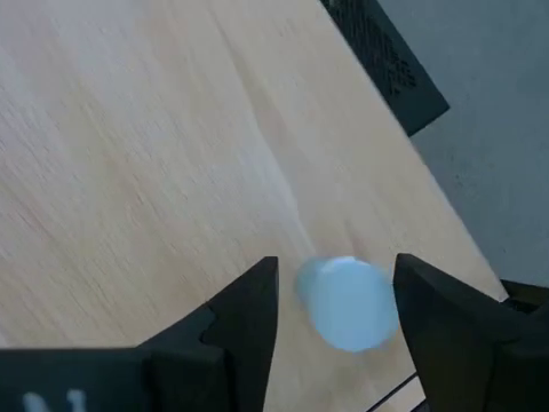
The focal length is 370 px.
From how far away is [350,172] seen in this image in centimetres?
19.2

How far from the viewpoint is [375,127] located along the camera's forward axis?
0.647 ft

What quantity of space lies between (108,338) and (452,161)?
1031 millimetres

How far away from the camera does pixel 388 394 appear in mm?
180

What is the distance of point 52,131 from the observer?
0.178 m

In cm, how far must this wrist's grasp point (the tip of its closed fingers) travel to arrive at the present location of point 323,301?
1.6

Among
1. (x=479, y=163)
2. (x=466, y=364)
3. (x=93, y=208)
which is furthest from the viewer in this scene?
(x=479, y=163)

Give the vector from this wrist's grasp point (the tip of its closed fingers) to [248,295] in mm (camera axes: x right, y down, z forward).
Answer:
(-24, -1, -30)

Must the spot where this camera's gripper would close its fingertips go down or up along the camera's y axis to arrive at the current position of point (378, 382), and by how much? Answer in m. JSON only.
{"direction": "down", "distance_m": 0.068}

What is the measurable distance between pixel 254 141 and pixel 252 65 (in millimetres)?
40

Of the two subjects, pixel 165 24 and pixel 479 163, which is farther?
pixel 479 163

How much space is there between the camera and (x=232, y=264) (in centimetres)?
17.9

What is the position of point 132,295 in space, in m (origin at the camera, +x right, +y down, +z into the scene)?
(-0.064, 0.041, 0.172)

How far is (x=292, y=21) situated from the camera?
0.199 meters

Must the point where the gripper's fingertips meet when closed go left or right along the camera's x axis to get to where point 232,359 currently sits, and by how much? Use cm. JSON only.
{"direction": "left", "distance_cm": 2.5}

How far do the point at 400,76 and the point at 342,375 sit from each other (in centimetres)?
53.1

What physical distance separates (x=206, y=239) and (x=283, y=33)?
0.115m

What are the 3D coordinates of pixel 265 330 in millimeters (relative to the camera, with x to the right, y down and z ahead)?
(-2, 29, 87)

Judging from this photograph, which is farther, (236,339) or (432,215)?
(432,215)

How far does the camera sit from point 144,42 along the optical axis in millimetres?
188

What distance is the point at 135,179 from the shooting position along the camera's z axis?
17.9cm

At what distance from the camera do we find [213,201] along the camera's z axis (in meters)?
0.182

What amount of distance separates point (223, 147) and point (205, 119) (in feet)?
0.054

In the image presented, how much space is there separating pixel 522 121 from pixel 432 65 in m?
0.318

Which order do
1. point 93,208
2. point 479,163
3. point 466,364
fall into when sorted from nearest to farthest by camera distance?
point 466,364
point 93,208
point 479,163

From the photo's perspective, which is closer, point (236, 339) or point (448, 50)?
point (236, 339)

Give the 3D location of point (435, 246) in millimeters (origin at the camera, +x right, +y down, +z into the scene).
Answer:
(86, 22, 193)
